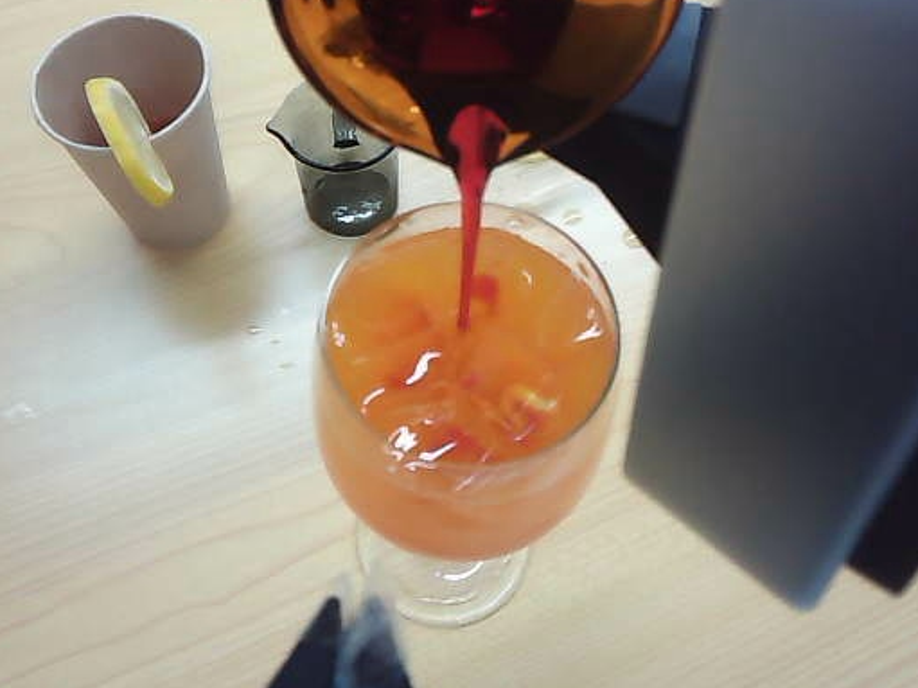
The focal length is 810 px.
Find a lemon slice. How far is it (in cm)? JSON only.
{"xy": [128, 139], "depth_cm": 30.2}
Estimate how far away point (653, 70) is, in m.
0.146
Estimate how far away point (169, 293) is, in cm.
40.2
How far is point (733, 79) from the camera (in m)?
0.048
